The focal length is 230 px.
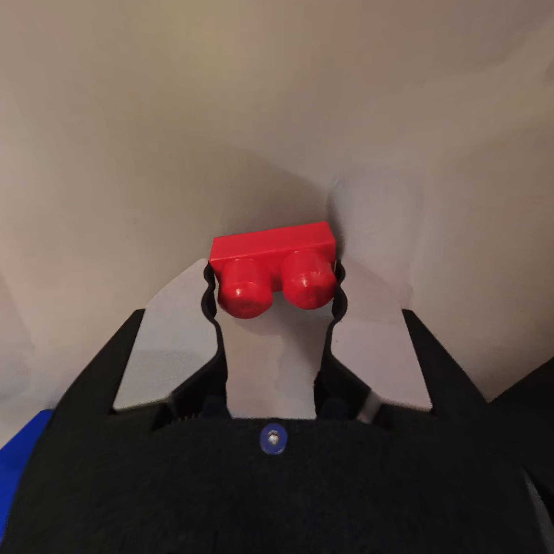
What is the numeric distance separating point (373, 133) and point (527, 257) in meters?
0.121

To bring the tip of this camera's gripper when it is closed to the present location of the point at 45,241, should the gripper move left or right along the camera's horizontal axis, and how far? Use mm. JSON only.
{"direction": "left", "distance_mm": 152}

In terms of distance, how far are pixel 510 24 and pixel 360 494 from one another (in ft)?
0.530

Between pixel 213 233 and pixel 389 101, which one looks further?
pixel 213 233

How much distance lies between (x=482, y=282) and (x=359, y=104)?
0.434 ft

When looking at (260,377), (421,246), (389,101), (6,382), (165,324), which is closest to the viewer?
(165,324)

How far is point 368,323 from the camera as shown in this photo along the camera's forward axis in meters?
0.082

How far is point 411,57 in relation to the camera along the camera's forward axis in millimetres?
96

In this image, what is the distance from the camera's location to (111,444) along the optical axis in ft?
0.169

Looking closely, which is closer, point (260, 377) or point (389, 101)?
point (389, 101)

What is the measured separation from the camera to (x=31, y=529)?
0.134 feet

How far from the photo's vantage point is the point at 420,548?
0.119 ft

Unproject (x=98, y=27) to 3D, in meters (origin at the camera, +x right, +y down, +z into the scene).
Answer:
(-0.074, -0.104, 0.097)

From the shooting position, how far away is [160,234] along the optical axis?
146mm

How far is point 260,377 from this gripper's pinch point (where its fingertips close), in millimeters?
130

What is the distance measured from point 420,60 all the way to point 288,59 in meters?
0.055

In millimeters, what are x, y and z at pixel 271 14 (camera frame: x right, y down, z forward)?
(-2, -104, 92)

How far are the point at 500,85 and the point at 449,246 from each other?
75mm

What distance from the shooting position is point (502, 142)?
109mm

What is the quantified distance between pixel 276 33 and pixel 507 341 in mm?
241

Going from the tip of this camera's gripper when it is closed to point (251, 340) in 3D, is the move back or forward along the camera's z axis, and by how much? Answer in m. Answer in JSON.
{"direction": "forward", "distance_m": 0.049}

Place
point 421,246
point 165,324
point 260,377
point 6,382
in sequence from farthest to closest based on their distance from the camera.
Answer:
point 6,382 > point 260,377 > point 421,246 > point 165,324

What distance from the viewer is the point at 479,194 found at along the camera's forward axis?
122mm

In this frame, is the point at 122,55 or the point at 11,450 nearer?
the point at 122,55

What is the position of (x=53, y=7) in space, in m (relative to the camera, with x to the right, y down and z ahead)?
(-0.090, -0.109, 0.094)

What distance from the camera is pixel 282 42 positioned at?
96mm

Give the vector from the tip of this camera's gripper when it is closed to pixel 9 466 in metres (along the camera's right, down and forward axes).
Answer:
(-0.260, 0.195, 0.084)
